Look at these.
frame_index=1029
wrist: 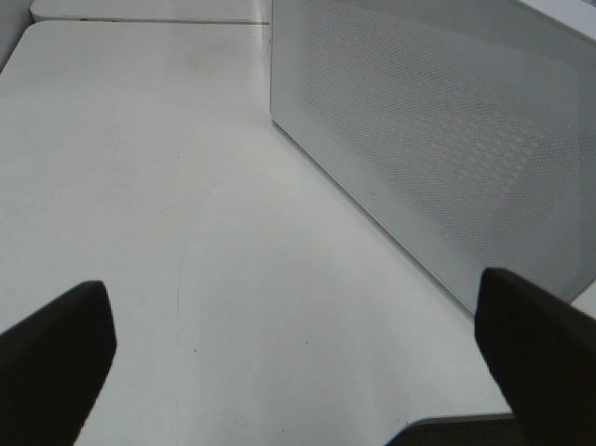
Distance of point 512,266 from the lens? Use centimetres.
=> 33.7 cm
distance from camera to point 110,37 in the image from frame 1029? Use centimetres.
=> 68.1 cm
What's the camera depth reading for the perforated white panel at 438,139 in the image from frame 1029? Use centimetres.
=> 34.7 cm
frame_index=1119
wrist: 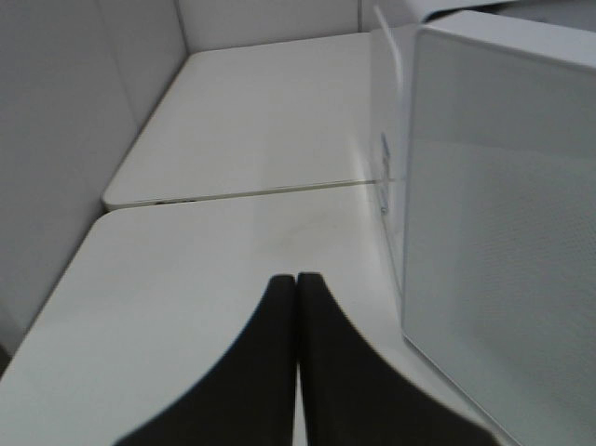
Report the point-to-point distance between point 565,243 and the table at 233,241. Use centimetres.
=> 38.0 cm
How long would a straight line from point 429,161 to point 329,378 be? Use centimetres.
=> 21.4 cm
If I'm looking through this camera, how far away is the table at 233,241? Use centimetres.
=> 53.3 cm
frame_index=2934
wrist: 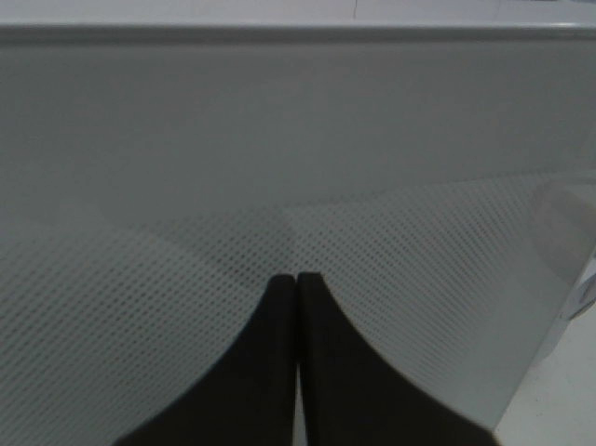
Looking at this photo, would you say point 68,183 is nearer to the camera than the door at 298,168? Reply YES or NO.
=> YES
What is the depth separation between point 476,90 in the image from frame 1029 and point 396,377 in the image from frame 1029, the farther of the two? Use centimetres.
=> 6.9 cm
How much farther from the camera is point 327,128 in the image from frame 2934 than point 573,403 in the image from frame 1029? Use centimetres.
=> 5.2 cm
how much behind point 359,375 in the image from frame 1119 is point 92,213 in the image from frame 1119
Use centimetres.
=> 54.1 cm
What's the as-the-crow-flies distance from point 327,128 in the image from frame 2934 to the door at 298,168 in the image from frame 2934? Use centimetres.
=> 1.5 cm
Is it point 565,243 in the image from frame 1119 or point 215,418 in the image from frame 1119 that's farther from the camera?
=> Point 565,243 in the image from frame 1119
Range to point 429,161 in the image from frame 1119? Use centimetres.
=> 26.8 cm
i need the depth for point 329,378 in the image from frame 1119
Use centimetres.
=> 7.3 cm
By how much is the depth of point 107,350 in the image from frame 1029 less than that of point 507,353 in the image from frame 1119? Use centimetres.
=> 15.1 cm
